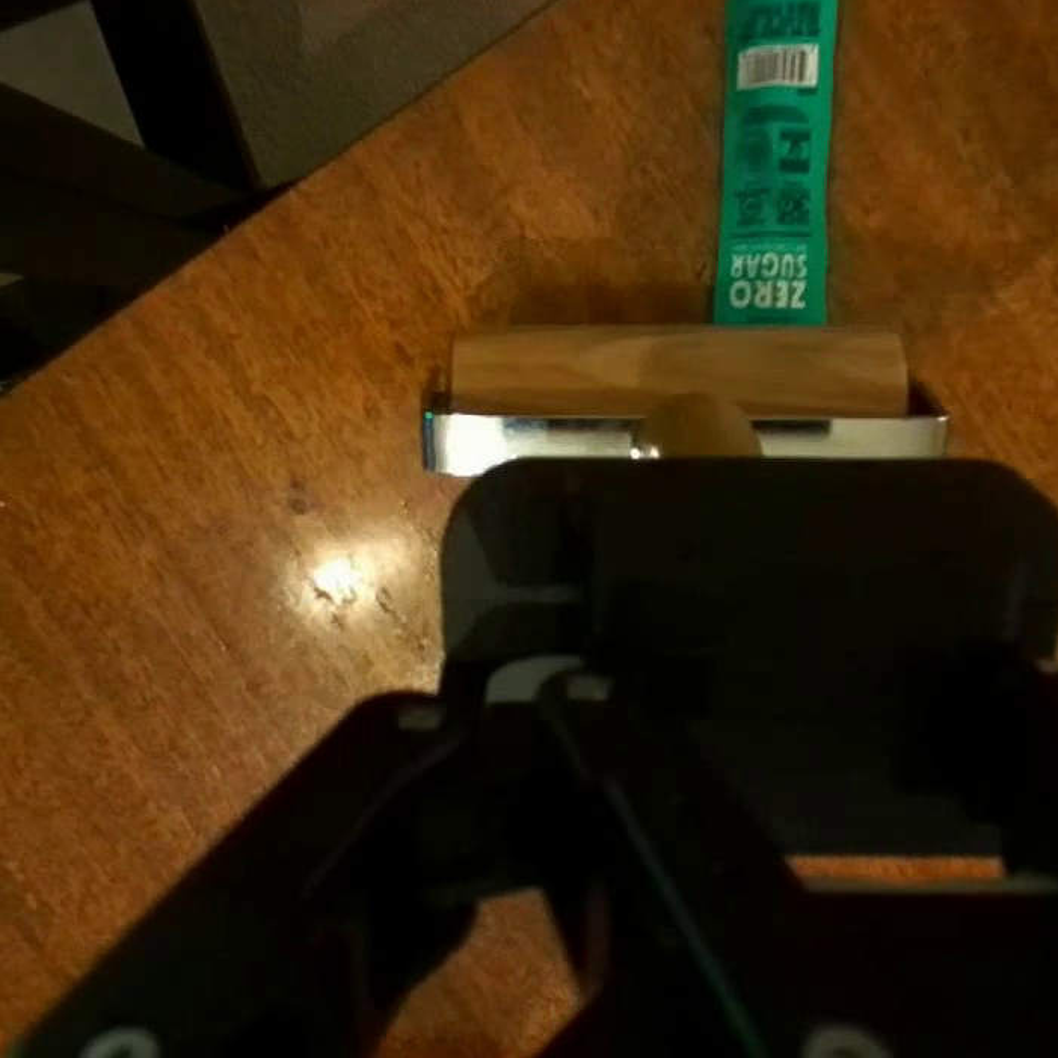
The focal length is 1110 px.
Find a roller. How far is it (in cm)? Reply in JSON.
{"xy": [681, 372], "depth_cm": 25.1}
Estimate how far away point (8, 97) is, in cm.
51.8
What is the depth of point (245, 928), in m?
0.088
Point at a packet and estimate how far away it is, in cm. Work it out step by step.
Position in the image: (775, 160)
Edge pixels: (722, 146), (830, 150)
Apparent size = √((830 - 722)² + (150 - 146)²) = 108 px
Real size ≈ 3.1 cm
Depth = focal length × real size / apparent size = 1110 × 3.1 / 108 = 31.9 cm
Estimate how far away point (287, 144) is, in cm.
103.8
